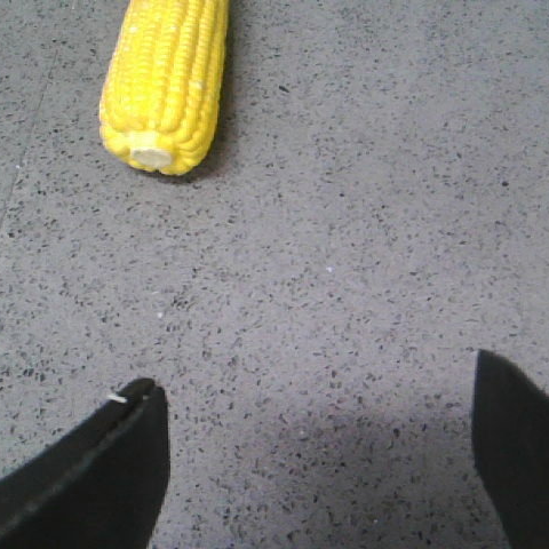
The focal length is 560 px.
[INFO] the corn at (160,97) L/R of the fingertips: left
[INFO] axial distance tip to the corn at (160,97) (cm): 15.1
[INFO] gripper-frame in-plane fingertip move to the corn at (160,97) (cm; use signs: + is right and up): (-6.9, 5.2)
